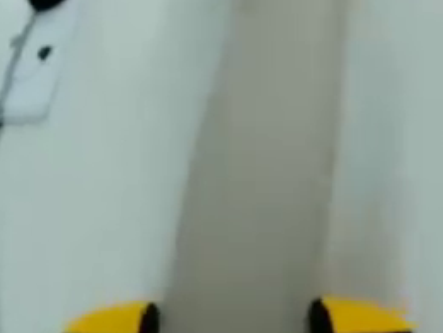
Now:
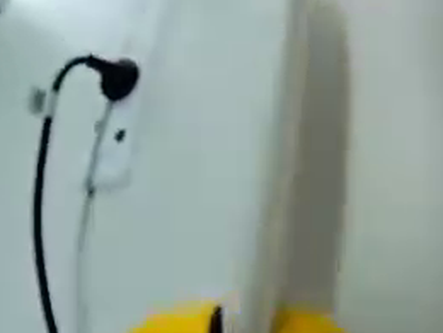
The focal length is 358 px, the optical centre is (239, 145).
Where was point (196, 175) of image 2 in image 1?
[143, 108]
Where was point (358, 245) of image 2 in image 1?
[354, 211]
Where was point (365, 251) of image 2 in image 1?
[362, 220]
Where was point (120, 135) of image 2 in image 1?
[44, 53]
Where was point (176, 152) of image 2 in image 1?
[116, 79]
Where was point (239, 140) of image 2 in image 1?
[203, 71]
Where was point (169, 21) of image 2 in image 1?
out of view
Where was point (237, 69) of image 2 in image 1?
out of view
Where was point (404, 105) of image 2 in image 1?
[405, 60]
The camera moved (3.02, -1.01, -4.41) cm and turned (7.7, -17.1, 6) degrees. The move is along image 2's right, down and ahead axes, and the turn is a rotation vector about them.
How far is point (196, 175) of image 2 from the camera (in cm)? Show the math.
Match in image 1: (143, 108)
Lens distortion: small
With the camera's turn undone = (143, 108) rotated by (-7.7, 17.1, -6) degrees = (251, 161)
Parallax in x = 251 - 196 = 55 px
Pixels from centre = 251 - 239 = 12 px
Depth = (focal length * move right - pixels from centre * move ahead) / parallax = (358 * 3.02 - 12 * (-4.41)) / 55 = (1081.16 - (-52.92)) / 55 = 1134.08 / 55 = 20.6 cm
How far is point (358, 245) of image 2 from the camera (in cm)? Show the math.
Match in image 1: (354, 211)
Lens distortion: too large to triangulate
Depth ≈ 15.4 cm
